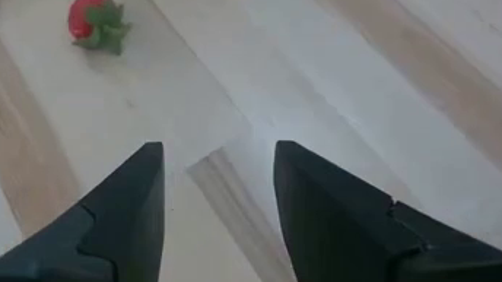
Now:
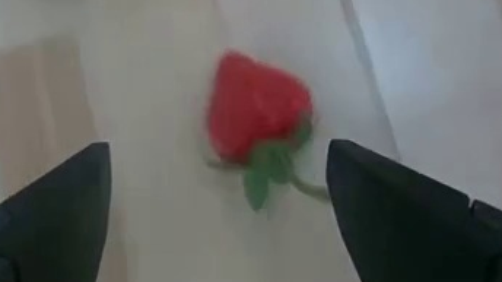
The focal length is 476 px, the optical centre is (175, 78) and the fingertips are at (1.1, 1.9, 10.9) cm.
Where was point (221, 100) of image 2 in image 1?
[71, 8]
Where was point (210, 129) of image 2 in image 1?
[70, 23]
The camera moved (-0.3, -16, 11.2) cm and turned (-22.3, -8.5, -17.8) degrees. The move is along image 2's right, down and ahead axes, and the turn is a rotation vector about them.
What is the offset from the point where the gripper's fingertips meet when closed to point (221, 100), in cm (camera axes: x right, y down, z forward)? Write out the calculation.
In image 1: (71, 8)
Lens distortion: small
Without the rotation = (71, 8) rotated by (22.3, 8.5, 17.8) degrees = (194, -221)
Disparity in y = -221 − 100 = -321 px
Pixels from centre = -221 − 78 = -299 px
Depth = (focal length × move down − pixels from centre × move ahead) ÷ disparity = (476 × (-16) − (-299) × 11.2) ÷ (-321) = (-7616 − (-3348.8)) ÷ (-321) = -4267.2 ÷ (-321) = 13.3 cm
Right of the camera = (x − centre x) × depth ÷ focal length = (221 − 175) × 13.3 ÷ 476 = 1.3 cm
Down from the camera = (y − centre y) × depth ÷ focal length = (100 − 78) × 13.3 ÷ 476 = 0.6 cm
Offset = (right, down, depth) − fingertips = (1.3, 0.6, 13.3) − (1.1, 1.9, 10.9) = (0.2, -1.3, 2.4) cm
If I closed now, would that point be between the fingertips? no
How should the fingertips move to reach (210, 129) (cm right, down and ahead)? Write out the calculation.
In image 1: (70, 23)
Lens distortion: small
Without the rotation = (70, 23) rotated by (22.3, 8.5, 17.8) degrees = (188, -202)
Disparity in y = -202 − 129 = -331 px
Pixels from centre = -202 − 78 = -280 px
Depth = (focal length × move down − pixels from centre × move ahead) ÷ disparity = (476 × (-16) − (-280) × 11.2) ÷ (-331) = (-7616 − (-3136)) ÷ (-331) = -4480 ÷ (-331) = 13.5 cm
Right of the camera = (x − centre x) × depth ÷ focal length = (210 − 175) × 13.5 ÷ 476 = 1.0 cm
Down from the camera = (y − centre y) × depth ÷ focal length = (129 − 78) × 13.5 ÷ 476 = 1.4 cm
Offset = (right, down, depth) − fingertips = (1.0, 1.4, 13.5) − (1.1, 1.9, 10.9) = (-0.1, -0.5, 2.6) cm
If I closed now, would that point be between the fingertips? no
